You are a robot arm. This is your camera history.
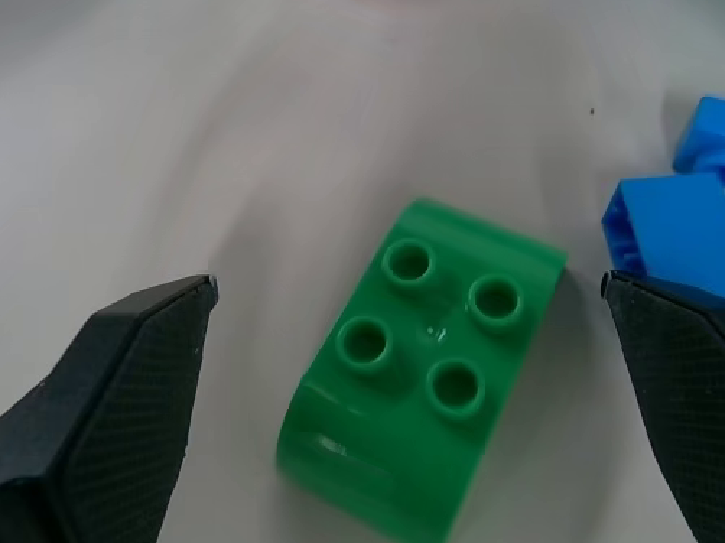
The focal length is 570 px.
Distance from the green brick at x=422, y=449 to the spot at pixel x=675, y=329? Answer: 4.0 centimeters
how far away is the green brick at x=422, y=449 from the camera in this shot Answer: 8.6 centimeters
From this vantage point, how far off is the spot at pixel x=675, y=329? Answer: 7.7 centimeters
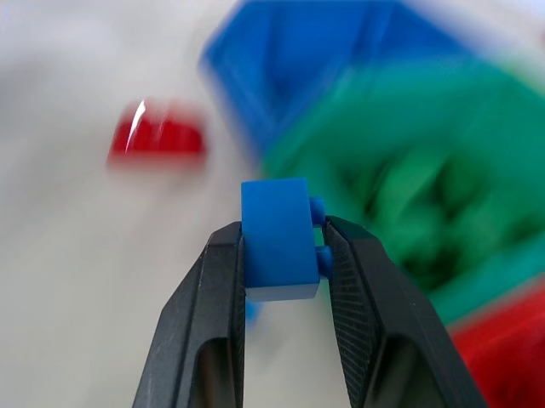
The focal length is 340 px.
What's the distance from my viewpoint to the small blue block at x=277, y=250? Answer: 9.0 centimeters
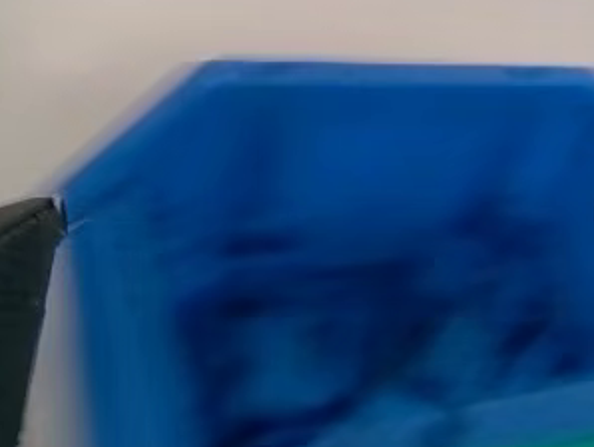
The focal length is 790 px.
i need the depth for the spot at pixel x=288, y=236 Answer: 23.7 centimeters
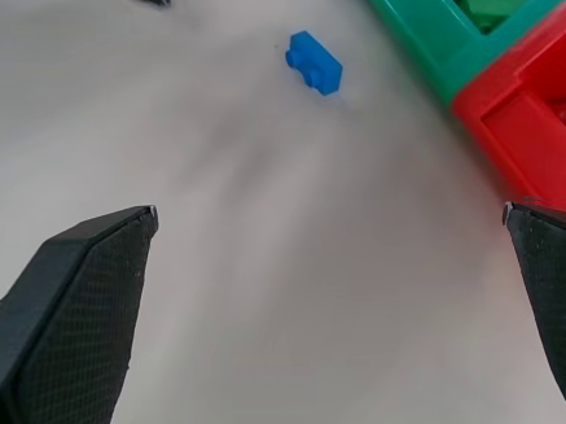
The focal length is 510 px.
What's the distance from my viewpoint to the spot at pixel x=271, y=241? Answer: 19.5 centimeters
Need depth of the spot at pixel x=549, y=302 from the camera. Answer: 8.5 centimeters
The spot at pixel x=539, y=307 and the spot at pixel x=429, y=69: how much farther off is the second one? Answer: 13.3 centimeters
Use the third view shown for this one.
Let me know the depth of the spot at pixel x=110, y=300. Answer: 16.3 centimeters
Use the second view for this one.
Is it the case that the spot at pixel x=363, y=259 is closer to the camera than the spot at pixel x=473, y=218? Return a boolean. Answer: true
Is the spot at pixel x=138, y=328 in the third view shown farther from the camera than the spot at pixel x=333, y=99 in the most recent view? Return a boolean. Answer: false
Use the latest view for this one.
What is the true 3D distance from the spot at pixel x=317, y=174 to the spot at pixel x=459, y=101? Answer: 6.5 centimeters
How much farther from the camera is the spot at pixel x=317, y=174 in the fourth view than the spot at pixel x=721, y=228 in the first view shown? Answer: 11.6 centimeters
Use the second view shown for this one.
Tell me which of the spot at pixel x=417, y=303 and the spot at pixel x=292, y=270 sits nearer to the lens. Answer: the spot at pixel x=417, y=303
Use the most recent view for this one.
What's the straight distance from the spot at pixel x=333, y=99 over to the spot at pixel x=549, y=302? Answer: 17.0 centimeters
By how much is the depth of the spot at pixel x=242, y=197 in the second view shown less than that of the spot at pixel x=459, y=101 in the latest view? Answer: 9.9 centimeters
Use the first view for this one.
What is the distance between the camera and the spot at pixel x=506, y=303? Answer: 9.8 centimeters
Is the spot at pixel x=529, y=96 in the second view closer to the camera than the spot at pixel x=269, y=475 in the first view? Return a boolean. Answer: false
